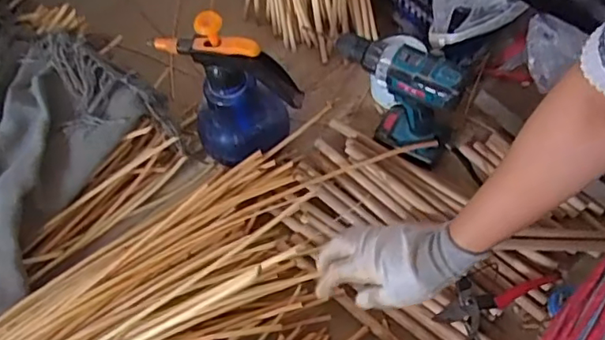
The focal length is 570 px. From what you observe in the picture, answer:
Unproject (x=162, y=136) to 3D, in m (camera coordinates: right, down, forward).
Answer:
(-0.215, -0.050, 0.878)

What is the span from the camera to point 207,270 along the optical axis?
805 mm

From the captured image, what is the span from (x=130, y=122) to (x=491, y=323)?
0.582 m

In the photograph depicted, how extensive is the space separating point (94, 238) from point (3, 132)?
0.196 metres

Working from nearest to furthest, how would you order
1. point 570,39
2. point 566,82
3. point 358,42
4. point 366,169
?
point 566,82 → point 570,39 → point 358,42 → point 366,169

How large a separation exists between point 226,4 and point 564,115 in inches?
34.07

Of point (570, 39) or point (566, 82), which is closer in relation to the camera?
point (566, 82)

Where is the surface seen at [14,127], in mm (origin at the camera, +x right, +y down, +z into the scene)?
(-406, -60, 814)

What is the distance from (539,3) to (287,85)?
327 millimetres

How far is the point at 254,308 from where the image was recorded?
0.771 meters

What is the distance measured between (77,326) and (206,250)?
0.656 ft

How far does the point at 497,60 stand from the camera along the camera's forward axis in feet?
3.095

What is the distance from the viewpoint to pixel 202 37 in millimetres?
716

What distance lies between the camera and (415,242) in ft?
1.968

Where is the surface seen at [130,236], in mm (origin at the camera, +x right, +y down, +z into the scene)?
(-255, 99, 845)

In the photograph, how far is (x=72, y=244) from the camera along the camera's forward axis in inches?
33.65

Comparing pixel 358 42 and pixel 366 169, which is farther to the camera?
pixel 366 169

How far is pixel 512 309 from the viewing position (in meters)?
0.781

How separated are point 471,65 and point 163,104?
50.2 cm

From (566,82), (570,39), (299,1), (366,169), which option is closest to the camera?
(566,82)

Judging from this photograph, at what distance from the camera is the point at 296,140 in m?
0.893

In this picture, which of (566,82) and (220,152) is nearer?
(566,82)

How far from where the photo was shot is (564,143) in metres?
0.465
